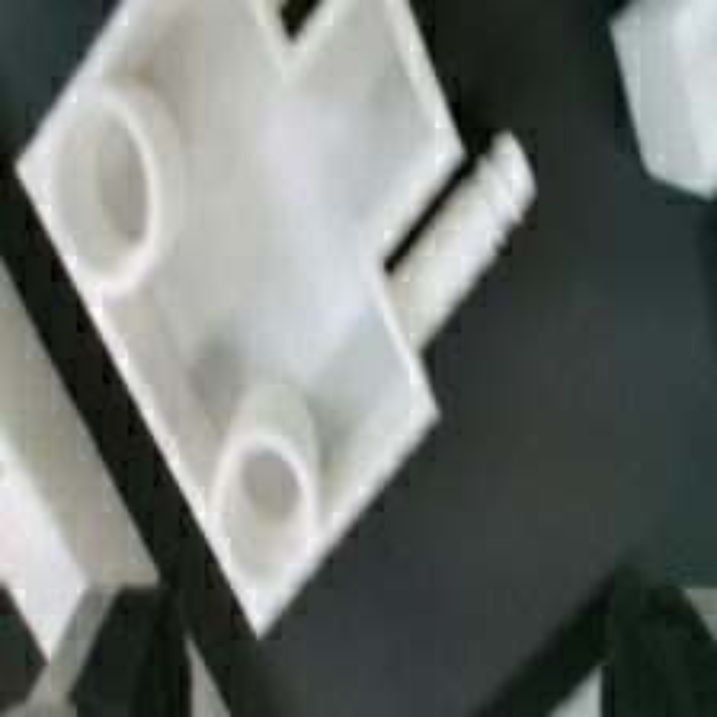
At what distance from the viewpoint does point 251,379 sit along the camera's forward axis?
0.590 feet

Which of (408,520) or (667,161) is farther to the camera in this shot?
(408,520)

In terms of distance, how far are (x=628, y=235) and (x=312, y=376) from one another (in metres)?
0.115

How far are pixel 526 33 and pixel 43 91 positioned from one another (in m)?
0.158

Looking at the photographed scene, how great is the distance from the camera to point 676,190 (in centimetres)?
17.7

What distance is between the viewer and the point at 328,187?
0.171 m

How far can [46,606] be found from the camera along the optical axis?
0.529 feet

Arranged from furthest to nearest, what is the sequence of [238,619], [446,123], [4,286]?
1. [238,619]
2. [4,286]
3. [446,123]

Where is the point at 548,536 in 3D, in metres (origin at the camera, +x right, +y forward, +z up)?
(0.072, 0.197, -0.040)

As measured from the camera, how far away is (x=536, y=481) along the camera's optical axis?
19.3 cm

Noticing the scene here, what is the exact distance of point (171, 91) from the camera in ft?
0.540

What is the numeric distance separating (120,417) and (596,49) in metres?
0.180

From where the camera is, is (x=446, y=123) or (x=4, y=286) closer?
(x=446, y=123)

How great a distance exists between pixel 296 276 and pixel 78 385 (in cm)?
8.1

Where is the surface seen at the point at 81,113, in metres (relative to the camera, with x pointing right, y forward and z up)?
(-0.083, 0.150, 0.040)

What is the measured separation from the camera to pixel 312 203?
0.563ft

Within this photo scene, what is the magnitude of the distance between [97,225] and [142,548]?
69 mm

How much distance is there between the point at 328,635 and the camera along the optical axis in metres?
0.201

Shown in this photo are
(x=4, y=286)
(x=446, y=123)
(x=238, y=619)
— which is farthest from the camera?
(x=238, y=619)

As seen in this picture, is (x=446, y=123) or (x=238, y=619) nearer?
(x=446, y=123)

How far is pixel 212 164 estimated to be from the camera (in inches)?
6.64

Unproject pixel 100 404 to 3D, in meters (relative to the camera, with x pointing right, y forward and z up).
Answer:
(-0.094, 0.182, -0.011)

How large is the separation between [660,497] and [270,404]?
15.0 cm
